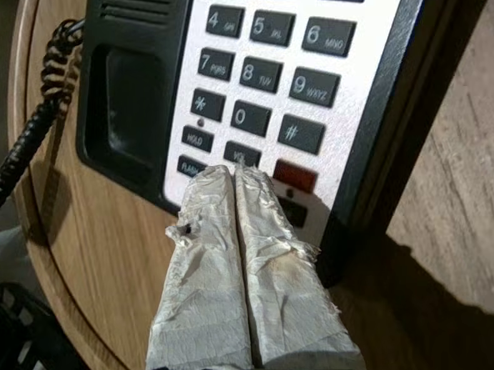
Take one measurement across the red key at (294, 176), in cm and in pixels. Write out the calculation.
Actual size ~ 1.4 cm
Edges: (275, 169), (315, 184)
Apparent size = sqrt((315 - 275)**2 + (184 - 169)**2) = 43 px
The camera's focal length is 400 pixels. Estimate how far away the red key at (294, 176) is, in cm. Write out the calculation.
Distance from the camera = focal length * actual size / apparent size = 400 * 1.4 / 43 = 13.0 cm
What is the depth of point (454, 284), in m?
0.132
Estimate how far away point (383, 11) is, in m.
0.106
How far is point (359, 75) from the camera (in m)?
0.113
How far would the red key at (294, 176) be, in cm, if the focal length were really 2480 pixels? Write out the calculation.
Distance from the camera = focal length * actual size / apparent size = 2480 * 1.4 / 43 = 80.7 cm
